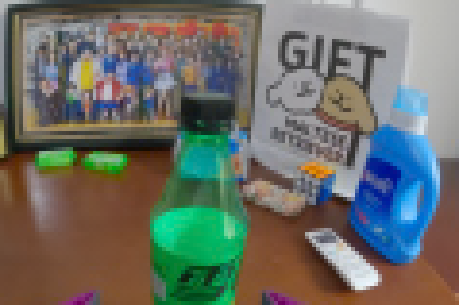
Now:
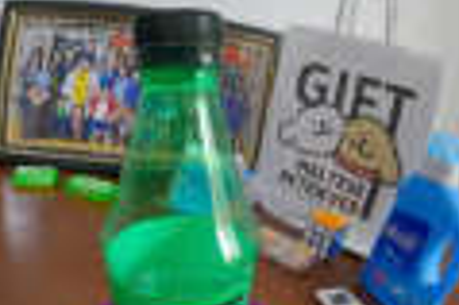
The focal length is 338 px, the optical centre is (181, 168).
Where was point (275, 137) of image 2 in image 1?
[264, 99]
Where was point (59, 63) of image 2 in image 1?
[64, 55]
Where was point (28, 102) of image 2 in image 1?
[41, 93]
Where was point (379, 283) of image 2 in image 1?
[363, 223]
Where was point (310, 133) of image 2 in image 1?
[294, 94]
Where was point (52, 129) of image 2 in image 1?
[64, 114]
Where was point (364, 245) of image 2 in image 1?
[349, 190]
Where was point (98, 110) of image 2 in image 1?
[104, 92]
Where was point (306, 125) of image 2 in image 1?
[290, 87]
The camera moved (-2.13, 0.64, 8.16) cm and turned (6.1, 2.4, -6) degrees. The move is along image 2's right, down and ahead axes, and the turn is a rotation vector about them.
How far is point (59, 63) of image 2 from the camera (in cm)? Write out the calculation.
Same point in image 1: (64, 55)
Lens distortion: too large to triangulate
Estimated depth ≈ 64.2 cm
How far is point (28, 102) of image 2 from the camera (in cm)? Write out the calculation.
Same point in image 1: (41, 93)
Lens distortion: too large to triangulate
Estimated depth ≈ 64.3 cm
